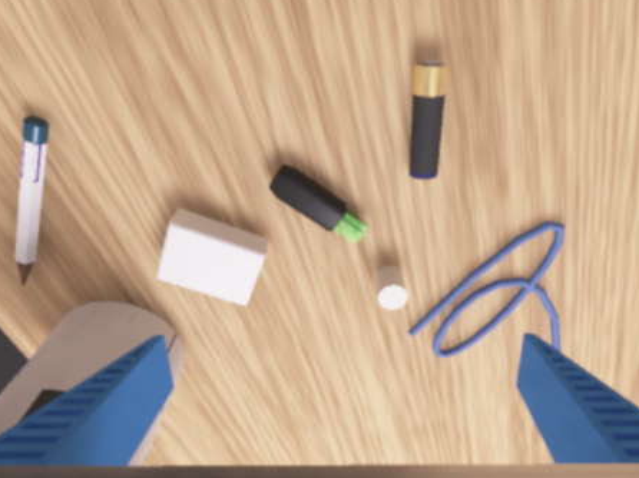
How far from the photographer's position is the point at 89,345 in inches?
9.18

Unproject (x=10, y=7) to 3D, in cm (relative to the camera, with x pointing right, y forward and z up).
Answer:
(-12.4, 20.3, 9.2)

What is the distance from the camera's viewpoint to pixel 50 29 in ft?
0.675

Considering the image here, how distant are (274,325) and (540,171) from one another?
0.176 meters

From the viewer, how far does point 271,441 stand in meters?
0.330

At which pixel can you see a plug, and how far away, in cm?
(317, 203), 22.2 cm

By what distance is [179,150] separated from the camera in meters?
0.228

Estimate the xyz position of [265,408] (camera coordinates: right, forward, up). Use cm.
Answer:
(-3.8, 31.3, -12.2)

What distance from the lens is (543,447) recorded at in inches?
12.90

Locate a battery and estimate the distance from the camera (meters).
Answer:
(427, 119), 0.201 meters

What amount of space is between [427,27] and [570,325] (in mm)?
200

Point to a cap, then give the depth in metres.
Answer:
(390, 288), 0.236 metres

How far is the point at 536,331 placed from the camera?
0.273 meters

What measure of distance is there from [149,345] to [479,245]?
0.184m

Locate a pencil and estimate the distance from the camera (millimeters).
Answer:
(30, 192), 231 millimeters

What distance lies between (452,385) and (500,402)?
4.3cm

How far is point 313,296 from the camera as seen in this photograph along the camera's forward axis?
266mm

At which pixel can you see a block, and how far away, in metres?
(211, 256), 0.233 metres

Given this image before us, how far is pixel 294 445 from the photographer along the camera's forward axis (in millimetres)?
332
